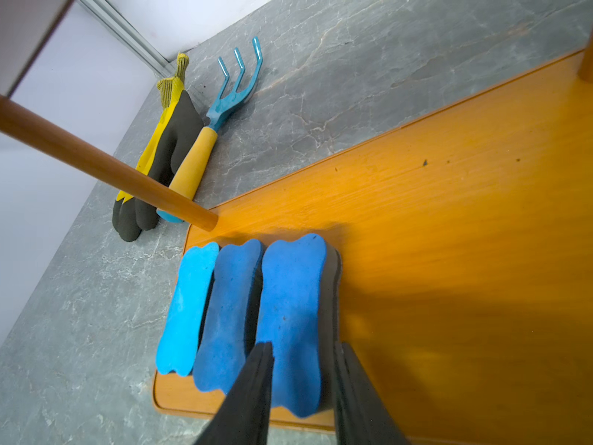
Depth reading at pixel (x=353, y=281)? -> Its depth is about 12.6 centimetres.
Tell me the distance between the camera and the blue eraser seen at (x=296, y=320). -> 10.4 centimetres from the camera.
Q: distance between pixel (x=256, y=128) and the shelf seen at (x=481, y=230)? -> Around 20.7 centimetres.
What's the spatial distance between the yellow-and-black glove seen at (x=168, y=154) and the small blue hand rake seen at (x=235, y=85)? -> ~11.3 centimetres
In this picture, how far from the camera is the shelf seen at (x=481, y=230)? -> I'd say 10.5 centimetres.
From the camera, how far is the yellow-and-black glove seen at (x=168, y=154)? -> Approximately 28.1 centimetres.
